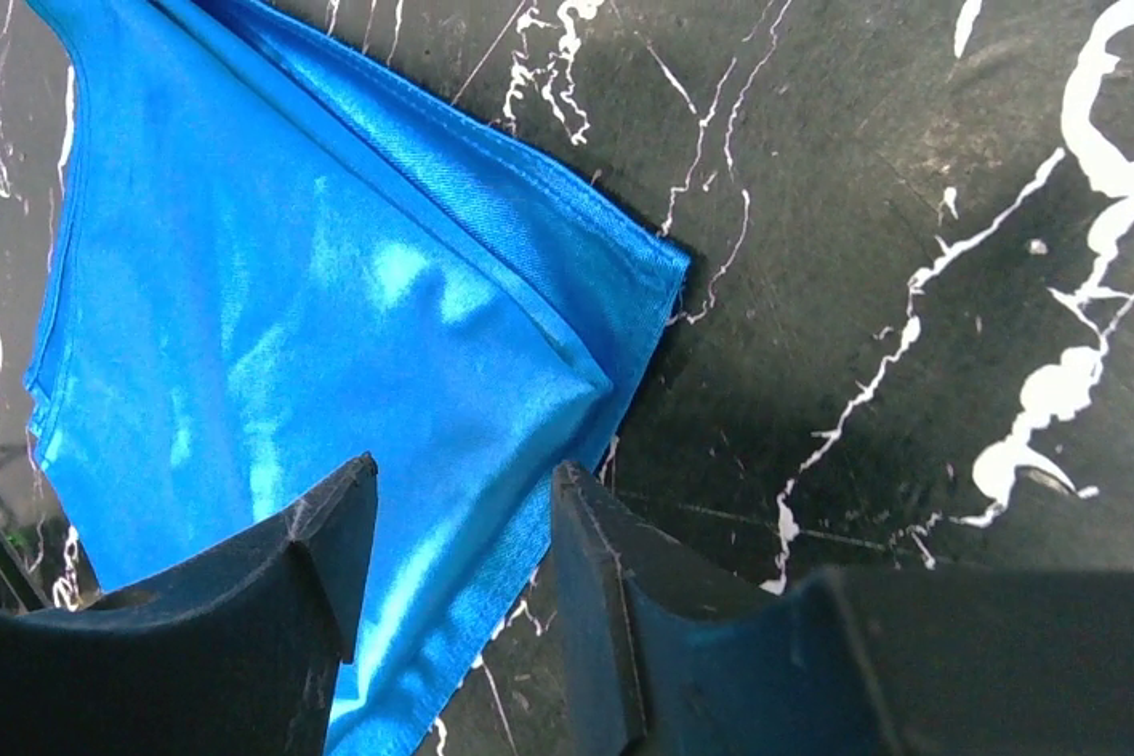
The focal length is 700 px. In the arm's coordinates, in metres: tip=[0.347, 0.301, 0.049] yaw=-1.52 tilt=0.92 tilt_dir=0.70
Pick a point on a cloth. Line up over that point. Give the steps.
Cloth: at (349, 284)
Going straight down, the gripper lands at: (525, 448)
Offset right in the picture ≈ -0.060 m
Offset up in the picture ≈ 0.039 m
Picture right, in the arm's axes = (cos(yaw), sin(yaw)) = (cos(-1.52), sin(-1.52)) = (0.051, -0.999)
Picture up, in the arm's axes = (-sin(yaw), cos(yaw)) = (0.999, 0.051)
Move = offset right × picture right + offset up × picture up = -0.060 × (0.051, -0.999) + 0.039 × (0.999, 0.051) = (0.036, 0.062) m
Target = tip + move = (0.347, 0.301) + (0.036, 0.062) = (0.383, 0.363) m
Length of the move = √(0.036² + 0.062²) = 0.072 m
Lined up before the move (within 0.02 m)? 0.072 ≥ 0.02, so no
